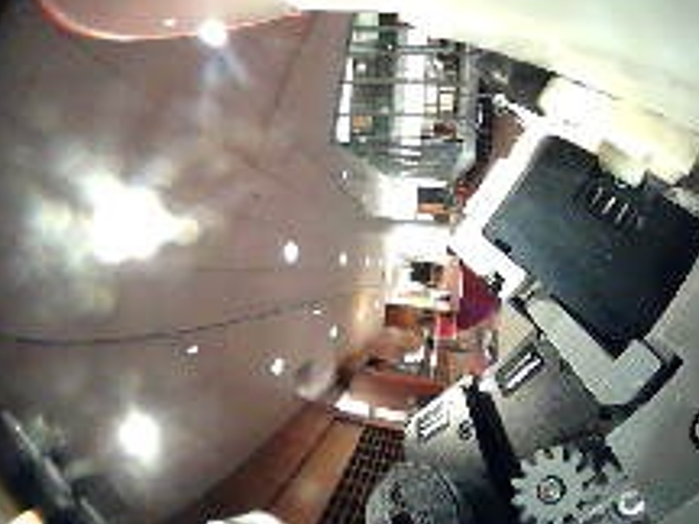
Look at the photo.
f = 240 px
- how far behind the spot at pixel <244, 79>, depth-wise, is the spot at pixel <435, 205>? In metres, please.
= 3.31
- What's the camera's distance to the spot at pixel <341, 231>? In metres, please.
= 4.77
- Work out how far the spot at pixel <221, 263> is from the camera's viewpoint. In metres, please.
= 2.54
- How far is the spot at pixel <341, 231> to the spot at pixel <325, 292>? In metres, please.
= 1.20
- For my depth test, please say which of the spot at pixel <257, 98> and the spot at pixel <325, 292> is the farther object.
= spot at pixel <325, 292>
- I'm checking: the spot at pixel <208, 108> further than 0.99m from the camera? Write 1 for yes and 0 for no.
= 1
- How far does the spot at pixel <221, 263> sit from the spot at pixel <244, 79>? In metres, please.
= 1.96
